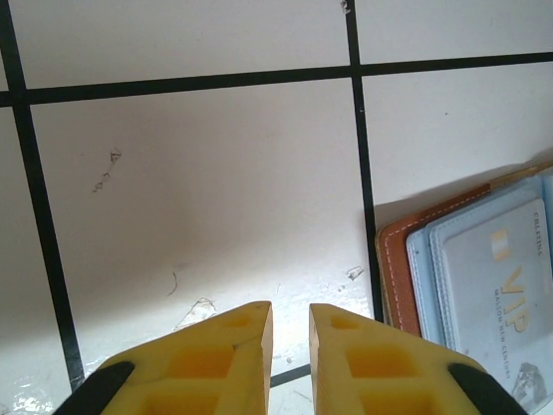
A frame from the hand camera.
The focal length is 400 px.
How much lateral travel brings the tool tip in line with the pale VIP card, in millimetres?
82 to the right

Would the hand remain short of the pale VIP card following a 20mm forward move along its axis? (yes/no)
yes

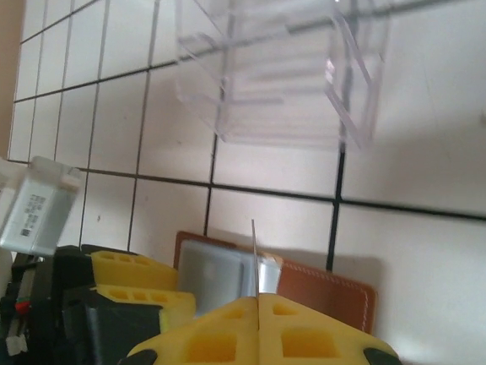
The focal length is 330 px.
How much lateral travel brings the tool tip in line with the brown leather cover at pixel (341,297), in millimetres?
45 to the right

Would the hand remain short of the brown leather cover at pixel (341,297) following a 130mm forward move along its axis? (yes/no)
no

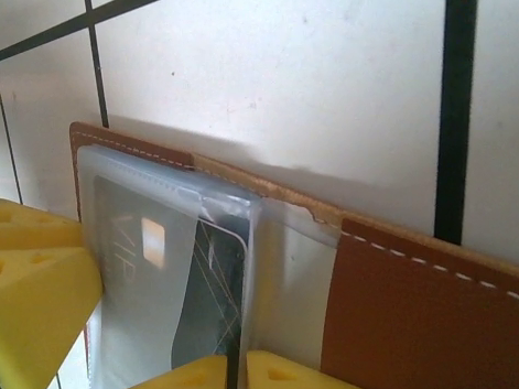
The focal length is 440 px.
How much lateral travel brings the tool tip in line with the brown leather cover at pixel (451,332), in millimetres?
30 to the right

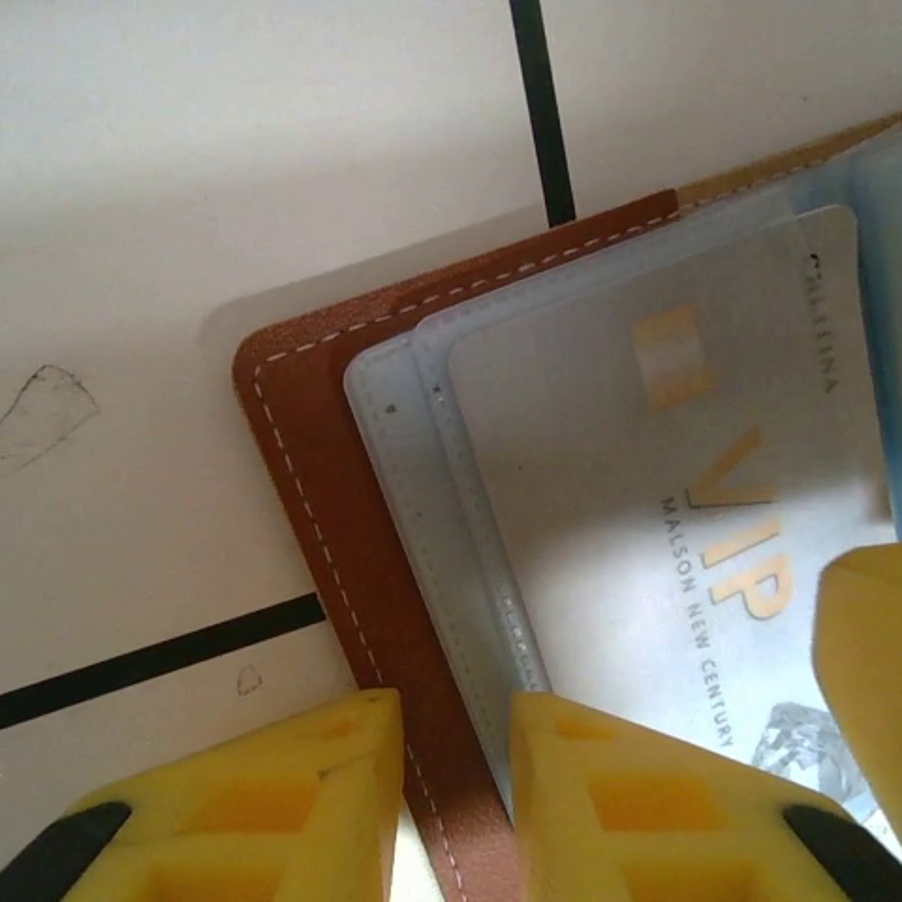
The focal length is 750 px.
How much lateral travel brings the tool tip in line with the white credit card at pixel (675,436), in millimetres?
27 to the right

